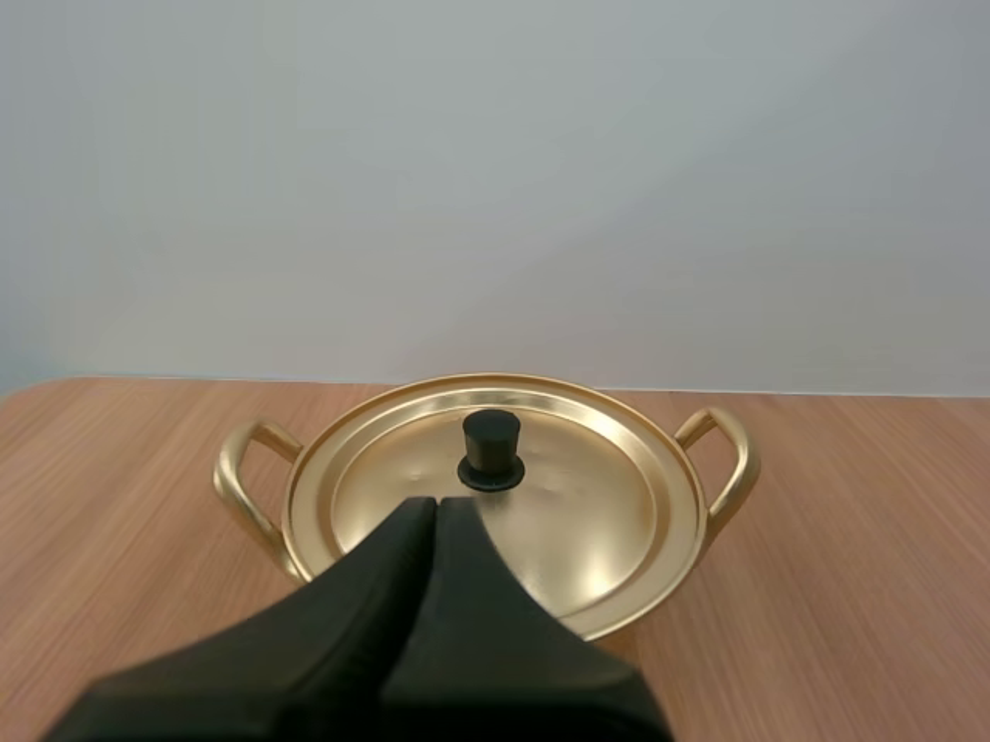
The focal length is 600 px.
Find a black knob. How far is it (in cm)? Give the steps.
Position in the image: (492, 447)
Endpoints: (491, 410), (491, 492)
Size in pixels = 492 - 410 = 82 px
Real size: about 3.2 cm
Depth = focal length * real size / size in pixels = 600 * 3.2 / 82 = 23.4 cm
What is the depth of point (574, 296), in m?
0.412
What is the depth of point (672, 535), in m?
0.223
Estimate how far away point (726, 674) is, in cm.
25.0
